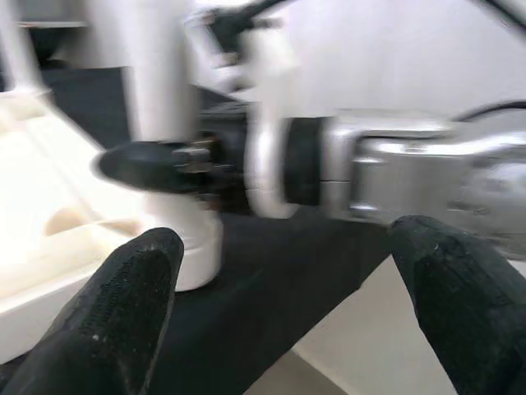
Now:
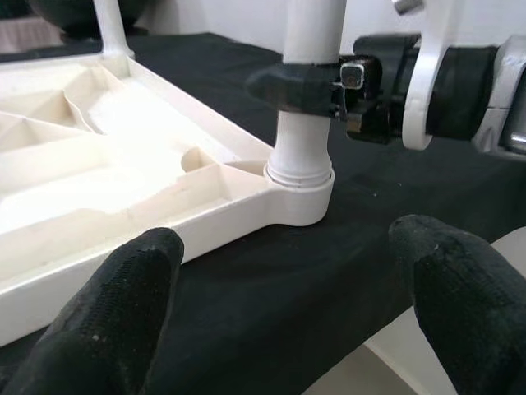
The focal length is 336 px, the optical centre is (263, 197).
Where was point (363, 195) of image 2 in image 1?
[258, 245]
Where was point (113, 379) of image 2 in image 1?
on the gripper
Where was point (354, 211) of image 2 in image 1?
[246, 265]
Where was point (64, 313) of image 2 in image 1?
on the gripper
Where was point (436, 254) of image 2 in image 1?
on the gripper
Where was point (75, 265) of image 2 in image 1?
out of view
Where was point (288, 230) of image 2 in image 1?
hidden
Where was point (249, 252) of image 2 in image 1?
hidden
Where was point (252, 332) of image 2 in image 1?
out of view
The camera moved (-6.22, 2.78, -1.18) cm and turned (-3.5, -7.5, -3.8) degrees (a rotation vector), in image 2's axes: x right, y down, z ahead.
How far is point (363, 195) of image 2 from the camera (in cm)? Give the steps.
Same point in image 1: (258, 245)
Lens distortion: small
Corrected for the turn = (258, 245) rotated by (3.5, 7.5, 3.8) degrees = (300, 225)
Parallax in x = 300 - 363 = -63 px
Pixels from centre = 300 - 263 = 37 px
Depth = (focal length * move right - pixels from centre * move ahead) / parallax = (336 * (-6.22) - 37 * (-1.18)) / (-63) = (-2089.92 - (-43.66)) / (-63) = -2046.26 / (-63) = 32.5 cm
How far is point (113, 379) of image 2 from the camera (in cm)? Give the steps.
Same point in image 1: it moves with the camera, so can't triangulate
Depth ≈ 6.0 cm
